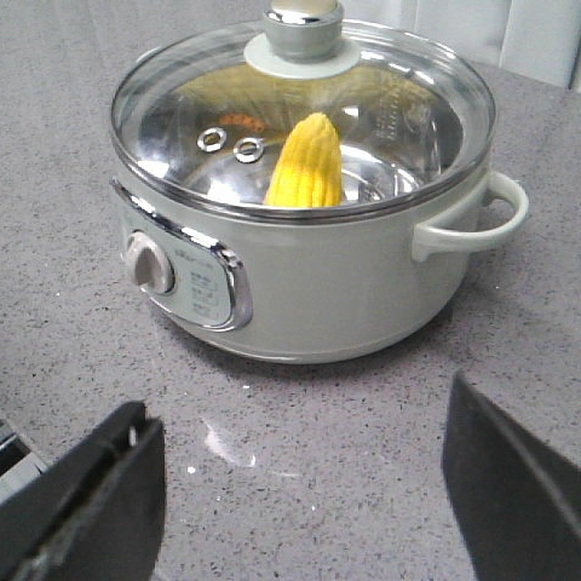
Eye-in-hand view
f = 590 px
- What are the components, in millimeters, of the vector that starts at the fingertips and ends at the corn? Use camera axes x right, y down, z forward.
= [10, -101, 279]
